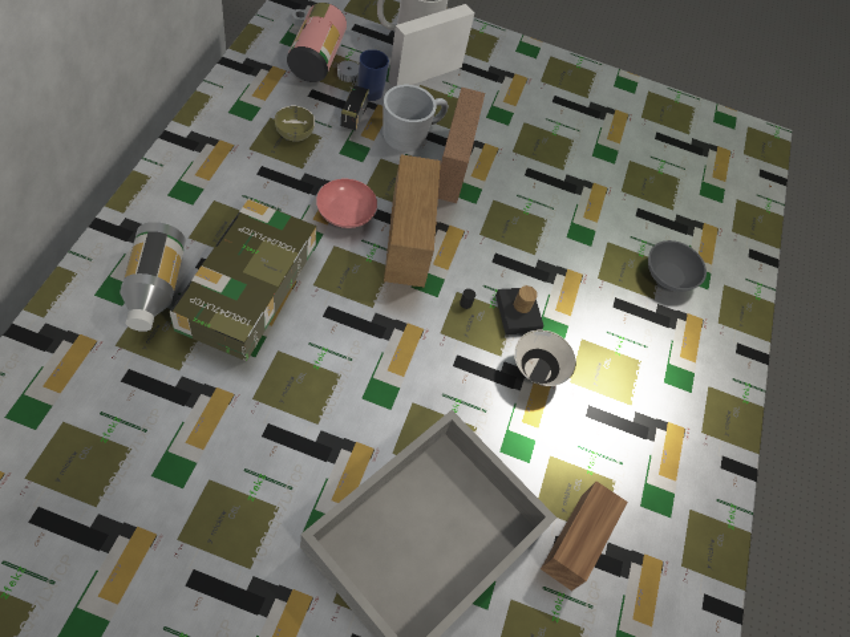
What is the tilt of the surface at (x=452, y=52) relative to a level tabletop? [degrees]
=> 90
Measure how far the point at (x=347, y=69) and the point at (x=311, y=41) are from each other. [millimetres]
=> 79
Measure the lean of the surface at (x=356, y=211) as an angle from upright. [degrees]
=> 88
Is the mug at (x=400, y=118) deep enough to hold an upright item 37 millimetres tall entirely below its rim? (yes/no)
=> Yes.
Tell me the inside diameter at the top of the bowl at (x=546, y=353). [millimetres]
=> 79
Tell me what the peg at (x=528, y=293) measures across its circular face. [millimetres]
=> 25
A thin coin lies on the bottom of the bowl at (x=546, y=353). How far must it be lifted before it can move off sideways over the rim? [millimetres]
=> 35
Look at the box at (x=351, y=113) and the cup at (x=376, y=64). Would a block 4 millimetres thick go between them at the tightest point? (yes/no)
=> Yes.
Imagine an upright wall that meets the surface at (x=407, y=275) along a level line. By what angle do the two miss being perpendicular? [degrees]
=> 90
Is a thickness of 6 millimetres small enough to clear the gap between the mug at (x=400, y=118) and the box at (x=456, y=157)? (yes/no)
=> Yes.
